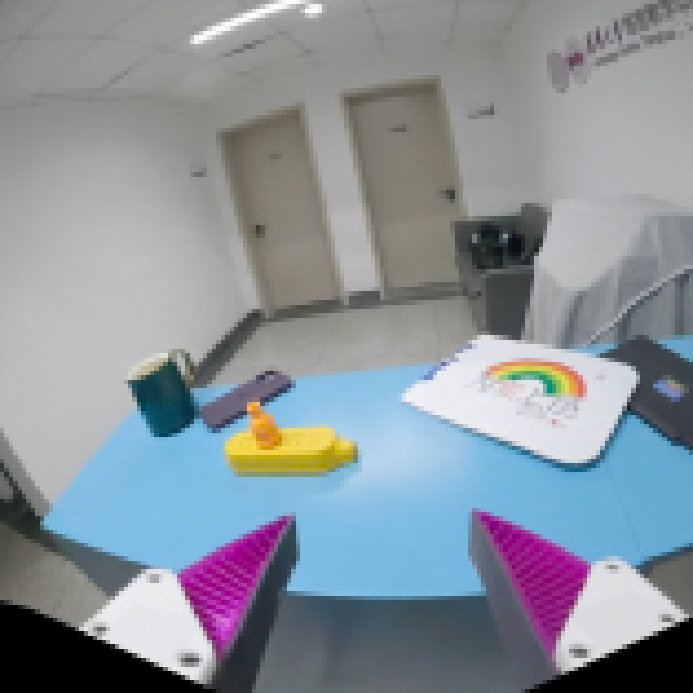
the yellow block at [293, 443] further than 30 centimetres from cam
yes
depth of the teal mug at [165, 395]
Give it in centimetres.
That's 56.4 centimetres.
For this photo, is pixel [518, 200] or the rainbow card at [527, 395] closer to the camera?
The rainbow card at [527, 395] is nearer.
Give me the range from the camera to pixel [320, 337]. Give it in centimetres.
Roughly 319.9 centimetres.
